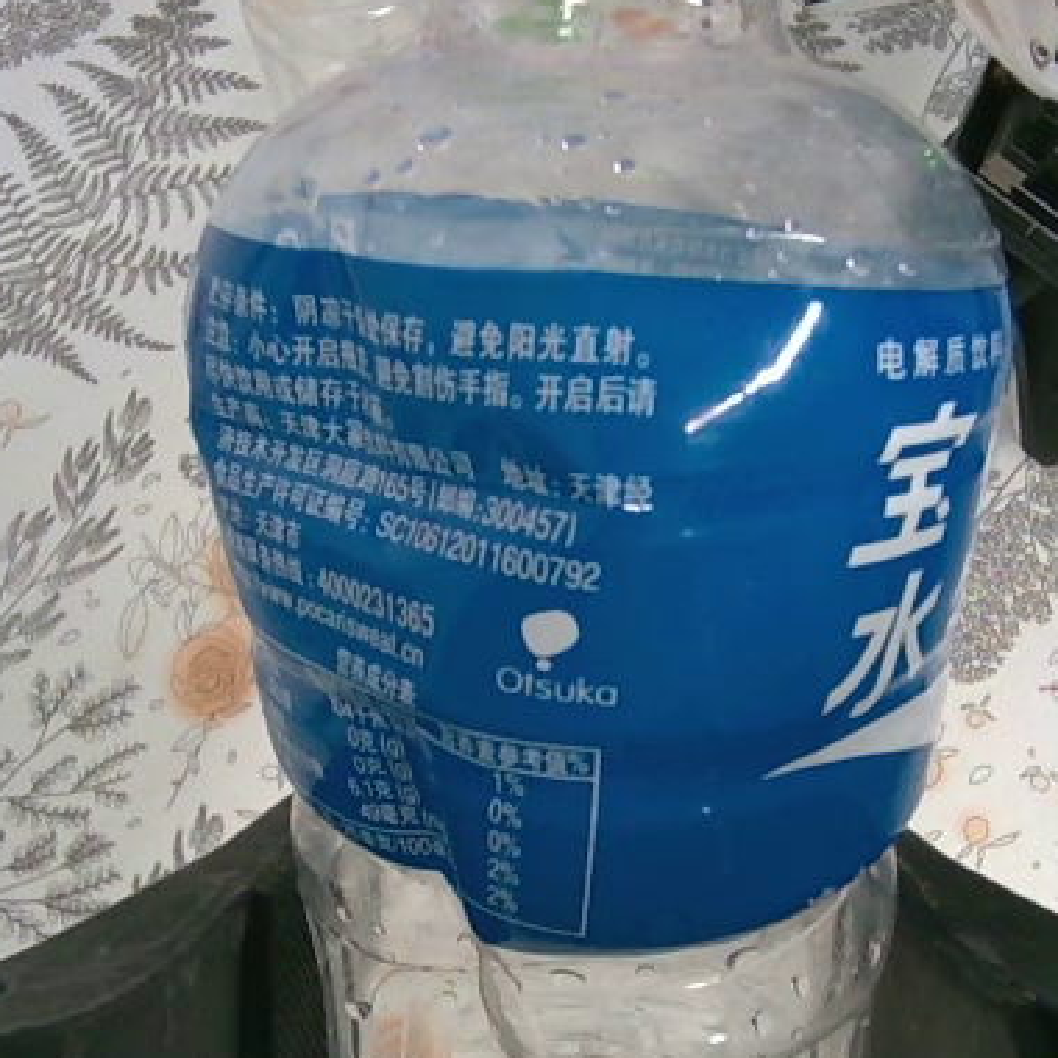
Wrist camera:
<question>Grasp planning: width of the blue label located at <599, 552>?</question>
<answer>50 millimeters</answer>
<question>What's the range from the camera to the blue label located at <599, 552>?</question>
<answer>62 millimeters</answer>
